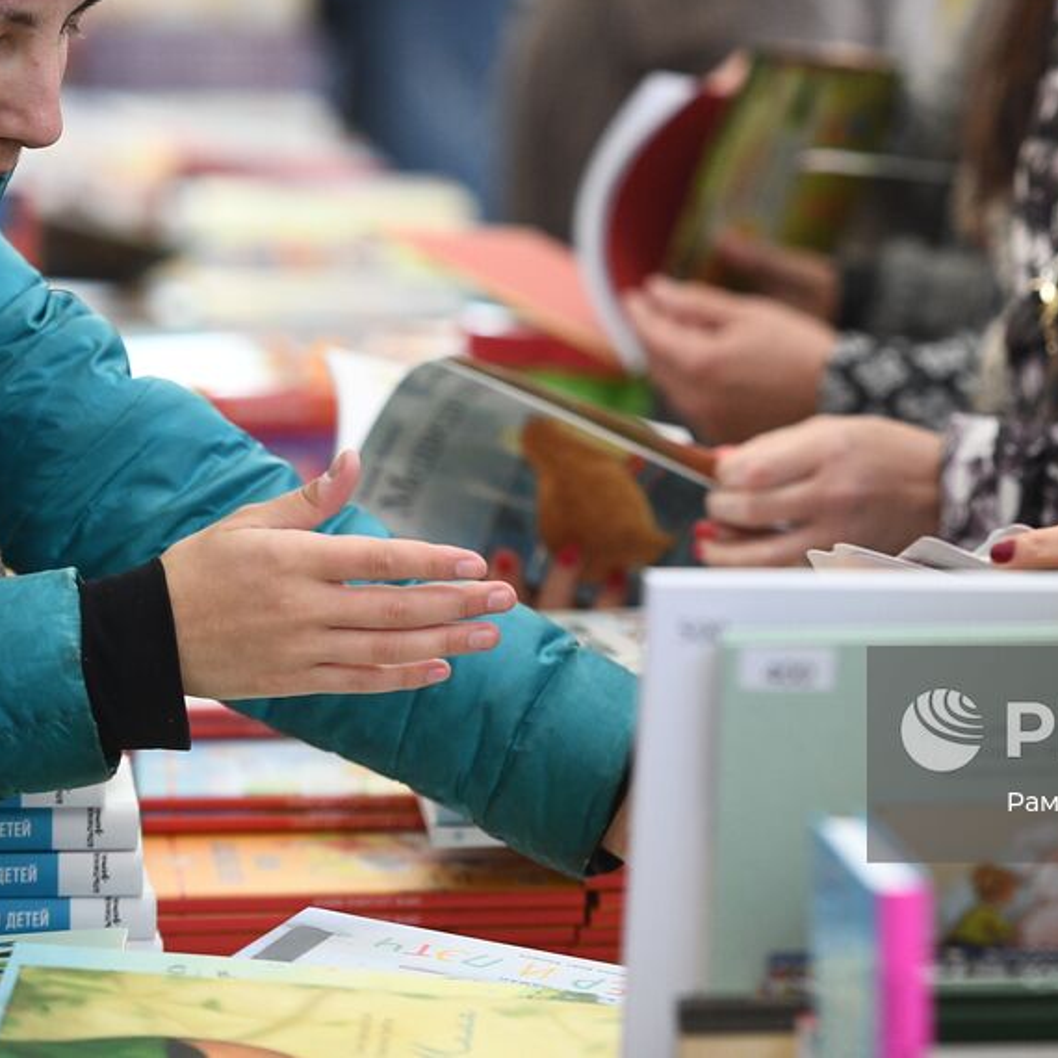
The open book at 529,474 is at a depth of 2.5 m.
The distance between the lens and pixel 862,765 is 1.7 m.
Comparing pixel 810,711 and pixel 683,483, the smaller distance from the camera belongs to pixel 810,711.
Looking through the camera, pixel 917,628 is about 1.7 m away.
